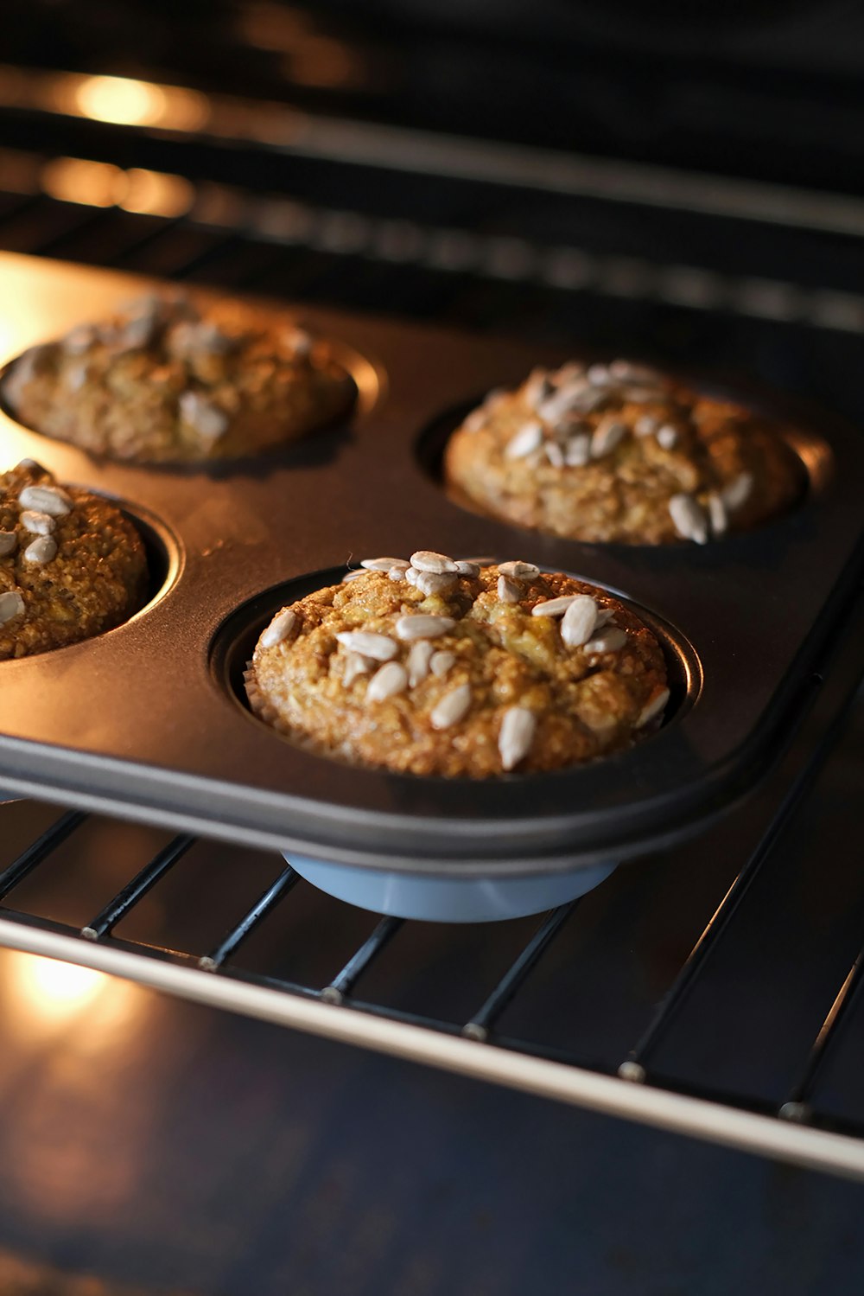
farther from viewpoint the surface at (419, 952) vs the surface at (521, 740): surface at (419, 952)
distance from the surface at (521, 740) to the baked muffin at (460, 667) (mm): 19
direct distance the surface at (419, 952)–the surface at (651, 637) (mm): 110
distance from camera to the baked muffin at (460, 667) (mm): 339
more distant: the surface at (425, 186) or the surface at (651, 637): surface at (425, 186)
